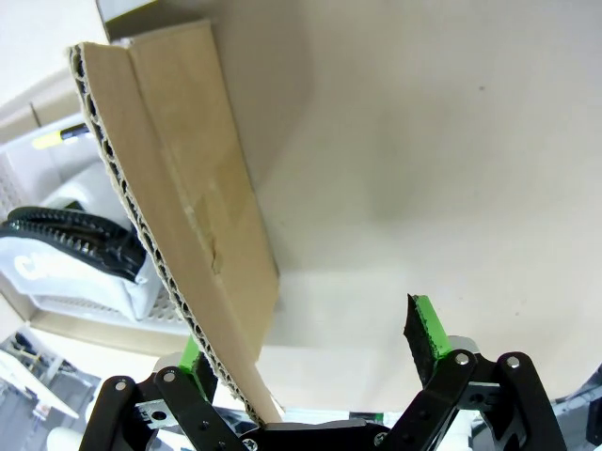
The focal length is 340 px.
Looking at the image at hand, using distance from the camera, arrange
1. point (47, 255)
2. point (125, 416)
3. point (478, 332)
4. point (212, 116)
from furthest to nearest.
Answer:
point (478, 332) → point (47, 255) → point (212, 116) → point (125, 416)

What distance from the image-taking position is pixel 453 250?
28.2 centimetres

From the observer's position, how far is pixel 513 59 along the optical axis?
0.178 m

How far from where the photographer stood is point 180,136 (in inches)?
6.25

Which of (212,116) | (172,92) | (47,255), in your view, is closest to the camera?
(172,92)

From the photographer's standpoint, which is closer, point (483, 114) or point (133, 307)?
point (483, 114)

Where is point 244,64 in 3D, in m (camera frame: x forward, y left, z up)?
(0.217, 0.040, 0.117)

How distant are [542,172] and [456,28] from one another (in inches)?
5.14

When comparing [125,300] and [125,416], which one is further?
[125,300]

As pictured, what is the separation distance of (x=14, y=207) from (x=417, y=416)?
0.494m

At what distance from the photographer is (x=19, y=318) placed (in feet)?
1.093

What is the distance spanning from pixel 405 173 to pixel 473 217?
72 mm

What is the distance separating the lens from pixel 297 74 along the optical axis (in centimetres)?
21.7

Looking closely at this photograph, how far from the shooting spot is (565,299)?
0.959ft

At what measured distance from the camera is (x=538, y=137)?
8.08 inches

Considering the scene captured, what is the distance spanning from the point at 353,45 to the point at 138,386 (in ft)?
0.714

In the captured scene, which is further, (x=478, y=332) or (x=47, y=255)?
(x=478, y=332)

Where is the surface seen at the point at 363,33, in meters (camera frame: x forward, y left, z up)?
(0.192, -0.039, 0.128)

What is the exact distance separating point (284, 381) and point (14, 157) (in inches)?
18.74

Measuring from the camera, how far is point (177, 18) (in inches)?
7.87

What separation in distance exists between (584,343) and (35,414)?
4717 millimetres

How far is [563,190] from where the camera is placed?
224 mm

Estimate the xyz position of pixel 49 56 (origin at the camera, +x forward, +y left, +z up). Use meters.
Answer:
(0.119, 0.125, 0.087)
